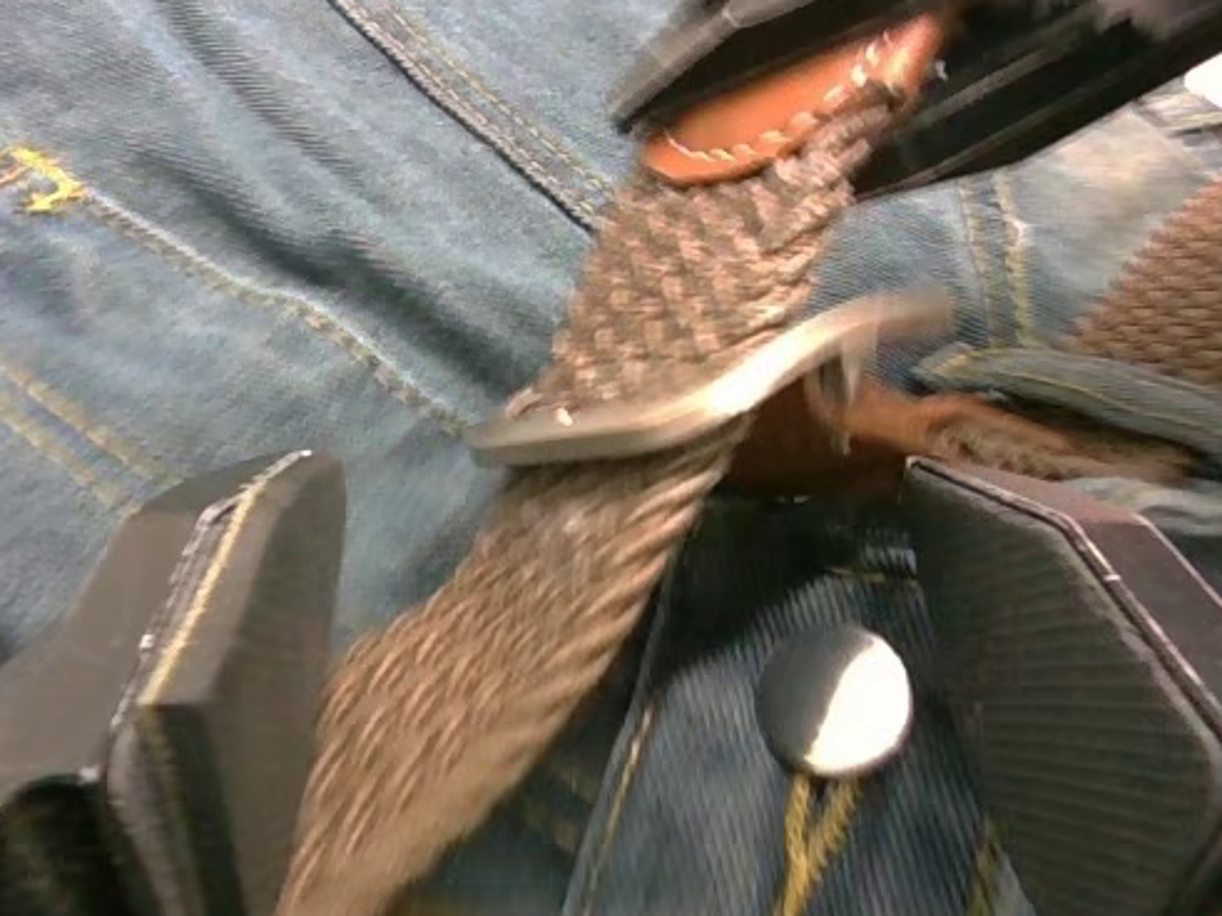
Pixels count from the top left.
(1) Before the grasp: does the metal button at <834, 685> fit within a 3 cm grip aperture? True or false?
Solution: True
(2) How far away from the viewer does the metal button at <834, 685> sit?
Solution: About 11.1 cm
